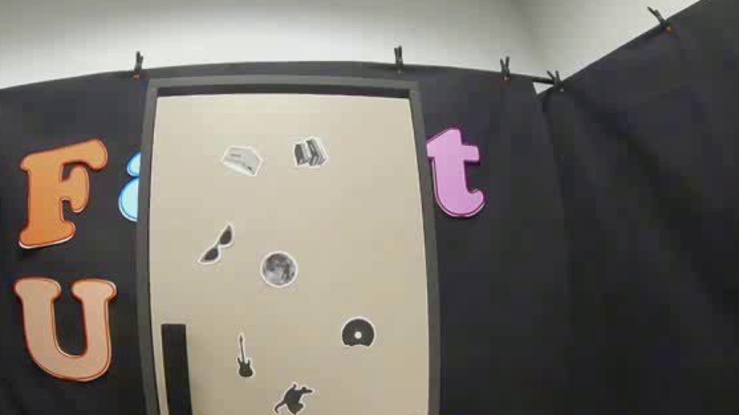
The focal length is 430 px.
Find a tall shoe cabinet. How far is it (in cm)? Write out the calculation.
Pixel: (292, 322)
Edges: (147, 322), (437, 322)
Span in pixels = 437 - 147 = 290 px
Actual span ≈ 36.0 cm
Distance = focal length * actual span / span in pixels = 430 * 36.0 / 290 = 53.4 cm
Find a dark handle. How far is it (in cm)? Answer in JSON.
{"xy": [175, 371], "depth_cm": 46.8}
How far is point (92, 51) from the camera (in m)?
1.352
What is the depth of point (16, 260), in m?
0.949
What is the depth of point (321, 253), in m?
0.526
